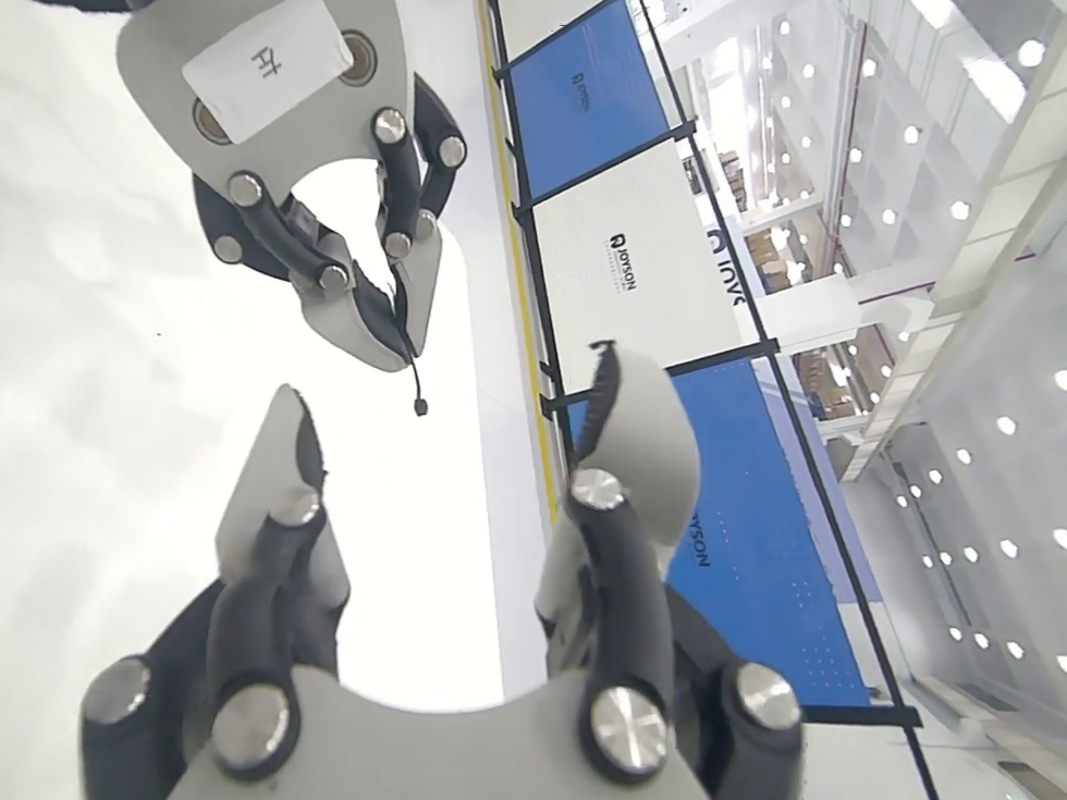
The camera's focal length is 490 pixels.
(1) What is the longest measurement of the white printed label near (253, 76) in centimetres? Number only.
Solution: 3.9
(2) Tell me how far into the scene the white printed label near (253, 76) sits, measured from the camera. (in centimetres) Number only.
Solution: 12.2
